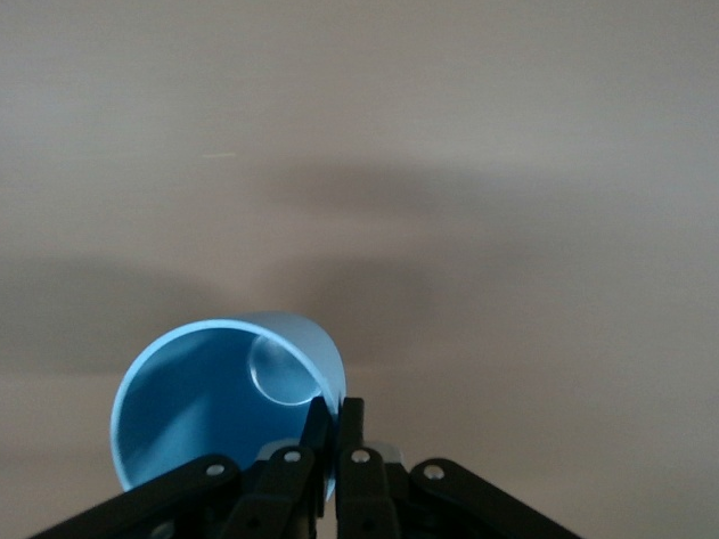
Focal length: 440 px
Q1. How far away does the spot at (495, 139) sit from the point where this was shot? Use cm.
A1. ~32.2cm.

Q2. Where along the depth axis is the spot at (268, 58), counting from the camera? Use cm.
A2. ~27.5cm.

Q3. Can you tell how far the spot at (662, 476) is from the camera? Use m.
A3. ~0.459m.

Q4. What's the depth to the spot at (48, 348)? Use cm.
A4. ~28.8cm.

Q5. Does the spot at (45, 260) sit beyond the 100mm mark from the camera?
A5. Yes.

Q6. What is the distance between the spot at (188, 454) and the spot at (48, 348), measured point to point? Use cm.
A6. ~18.1cm.

